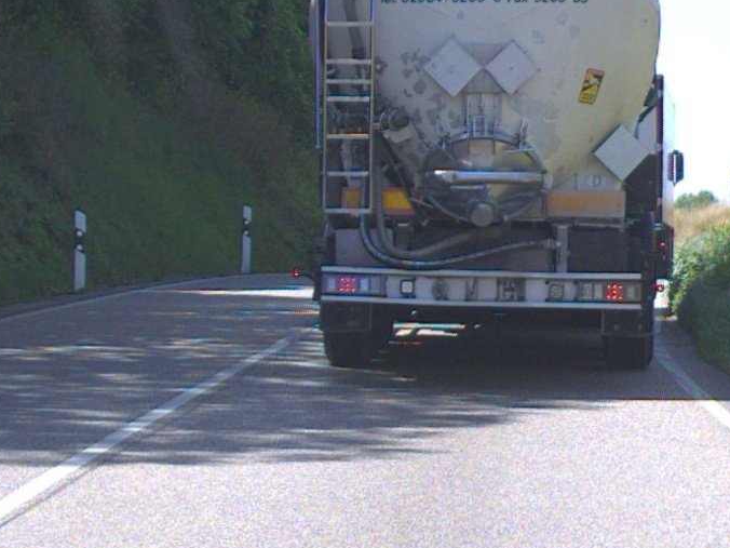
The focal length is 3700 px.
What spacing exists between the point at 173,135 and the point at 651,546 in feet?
142

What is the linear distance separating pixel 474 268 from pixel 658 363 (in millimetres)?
2944

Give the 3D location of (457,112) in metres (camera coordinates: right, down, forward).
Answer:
(0.64, -1.11, 25.62)

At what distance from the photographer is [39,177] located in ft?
150

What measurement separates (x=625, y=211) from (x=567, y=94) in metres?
1.04

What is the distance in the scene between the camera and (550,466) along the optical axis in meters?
20.2

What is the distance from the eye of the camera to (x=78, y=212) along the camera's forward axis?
45952 millimetres

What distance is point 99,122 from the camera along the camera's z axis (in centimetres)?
5273

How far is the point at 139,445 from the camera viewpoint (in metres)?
21.1

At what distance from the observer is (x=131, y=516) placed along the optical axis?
55.7 feet

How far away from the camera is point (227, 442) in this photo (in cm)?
2124

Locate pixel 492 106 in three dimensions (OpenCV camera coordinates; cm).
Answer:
(88, -115, 2550)

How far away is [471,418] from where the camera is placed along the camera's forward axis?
76.3 ft

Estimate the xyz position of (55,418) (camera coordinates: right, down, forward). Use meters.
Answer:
(-1.88, 0.88, 22.71)

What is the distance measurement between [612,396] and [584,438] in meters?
3.47

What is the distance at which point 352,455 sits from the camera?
20.7 m

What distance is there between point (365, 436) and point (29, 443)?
7.20ft
